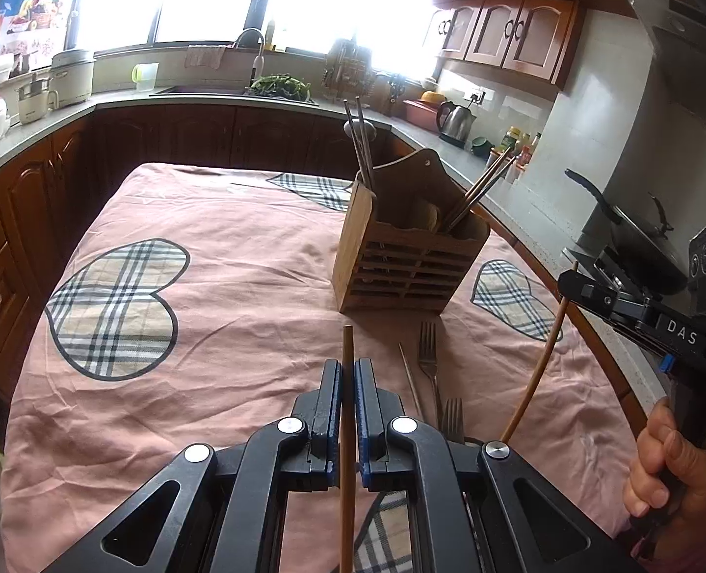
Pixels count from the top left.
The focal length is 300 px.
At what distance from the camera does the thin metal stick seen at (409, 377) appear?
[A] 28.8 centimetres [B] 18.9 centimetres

A

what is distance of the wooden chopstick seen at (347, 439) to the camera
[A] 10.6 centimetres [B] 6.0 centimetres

A

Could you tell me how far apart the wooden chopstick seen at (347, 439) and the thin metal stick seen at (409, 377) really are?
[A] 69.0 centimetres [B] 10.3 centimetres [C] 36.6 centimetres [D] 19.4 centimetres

D

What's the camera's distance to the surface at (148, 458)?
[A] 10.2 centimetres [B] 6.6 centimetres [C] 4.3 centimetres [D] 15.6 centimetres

D

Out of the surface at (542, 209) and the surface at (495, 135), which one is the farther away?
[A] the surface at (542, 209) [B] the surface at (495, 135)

B

